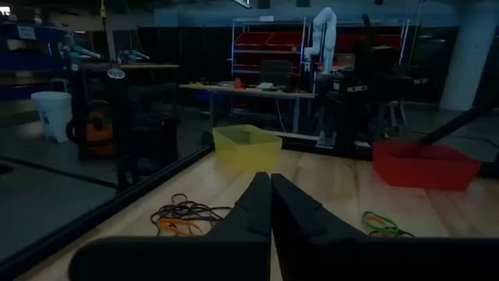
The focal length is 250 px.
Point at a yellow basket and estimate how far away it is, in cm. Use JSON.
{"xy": [246, 147], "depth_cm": 60.0}
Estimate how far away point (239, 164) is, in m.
0.607
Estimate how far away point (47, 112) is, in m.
3.054
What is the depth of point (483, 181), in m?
0.581
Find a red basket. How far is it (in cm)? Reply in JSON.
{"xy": [411, 165], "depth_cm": 53.3}
